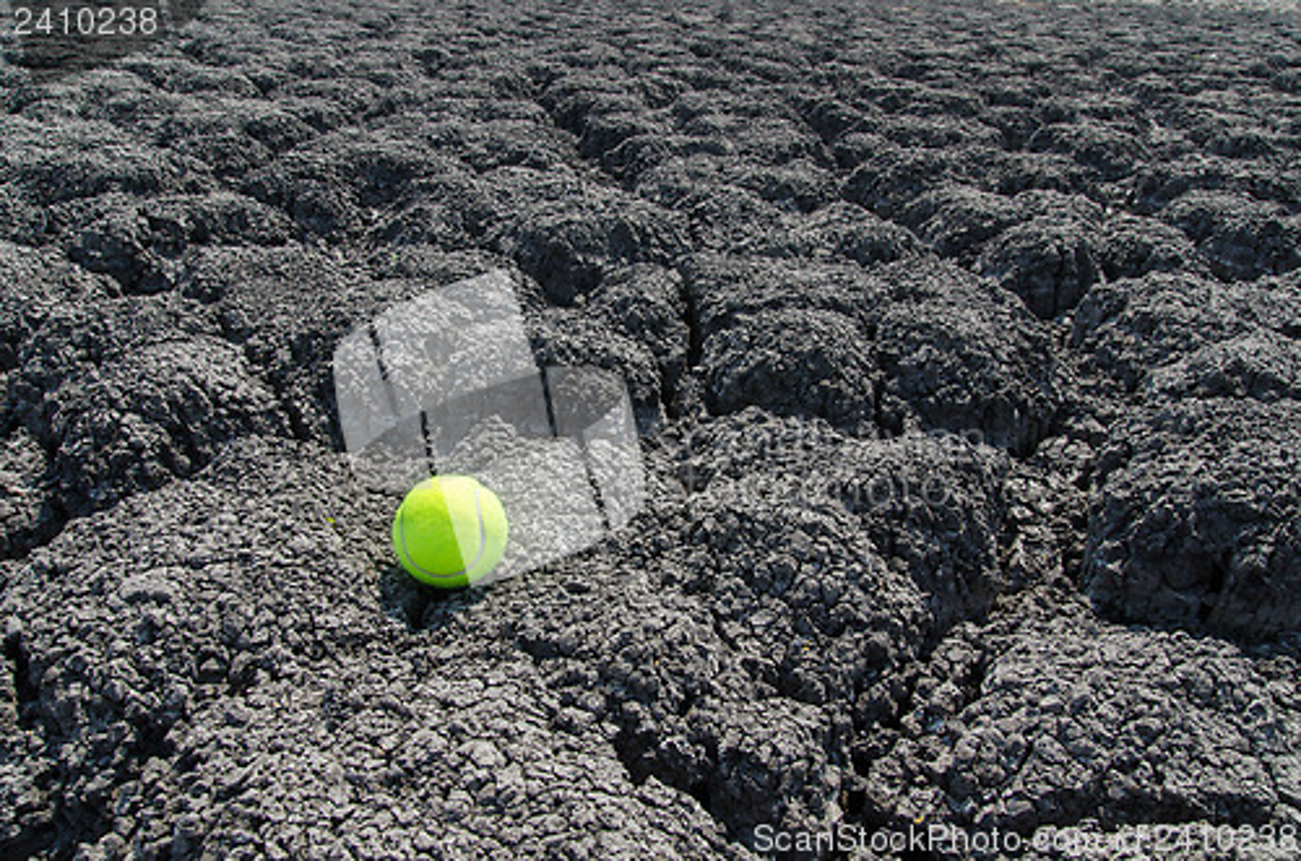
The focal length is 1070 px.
How much jaw opening does the tennis ball at 448,531 require? No need to be exact.
about 0.07 m
